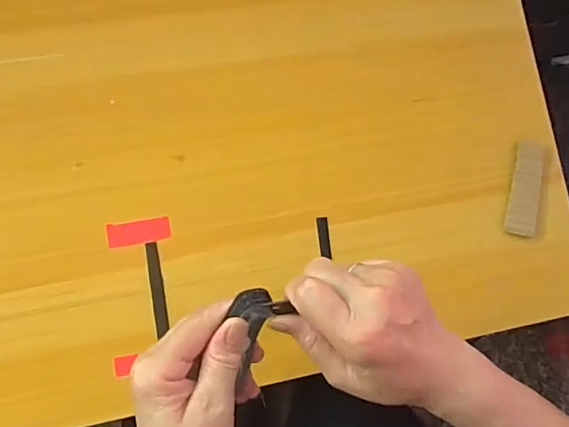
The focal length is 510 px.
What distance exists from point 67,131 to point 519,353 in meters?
0.93

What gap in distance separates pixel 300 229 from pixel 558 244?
233 mm

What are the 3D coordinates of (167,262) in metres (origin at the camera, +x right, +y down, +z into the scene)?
(-0.093, 0.041, 0.421)

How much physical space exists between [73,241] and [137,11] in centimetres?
20.3

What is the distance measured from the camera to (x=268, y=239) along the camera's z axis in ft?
1.42

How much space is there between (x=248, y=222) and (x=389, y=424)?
268mm

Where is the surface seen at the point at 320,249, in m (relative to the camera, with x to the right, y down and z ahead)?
(0.031, 0.031, 0.428)

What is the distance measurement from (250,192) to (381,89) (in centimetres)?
14.9

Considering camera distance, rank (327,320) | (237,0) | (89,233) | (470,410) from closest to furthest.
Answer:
1. (327,320)
2. (470,410)
3. (89,233)
4. (237,0)

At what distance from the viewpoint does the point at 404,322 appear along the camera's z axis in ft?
0.97

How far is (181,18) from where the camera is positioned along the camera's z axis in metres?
0.46

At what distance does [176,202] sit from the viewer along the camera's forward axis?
430 millimetres

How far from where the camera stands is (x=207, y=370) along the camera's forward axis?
0.30 meters

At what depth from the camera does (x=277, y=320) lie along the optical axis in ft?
1.02

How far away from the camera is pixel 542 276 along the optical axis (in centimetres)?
43.0

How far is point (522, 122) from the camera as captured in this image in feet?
1.48

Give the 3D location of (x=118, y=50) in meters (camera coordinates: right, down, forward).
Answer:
(-0.138, -0.135, 0.450)

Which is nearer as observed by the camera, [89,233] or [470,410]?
[470,410]

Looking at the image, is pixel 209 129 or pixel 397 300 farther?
pixel 209 129

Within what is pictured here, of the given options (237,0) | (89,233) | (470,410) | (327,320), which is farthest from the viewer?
(237,0)

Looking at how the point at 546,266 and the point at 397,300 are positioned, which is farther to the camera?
the point at 546,266

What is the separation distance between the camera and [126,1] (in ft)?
1.51

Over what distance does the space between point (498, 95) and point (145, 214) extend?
32.8cm
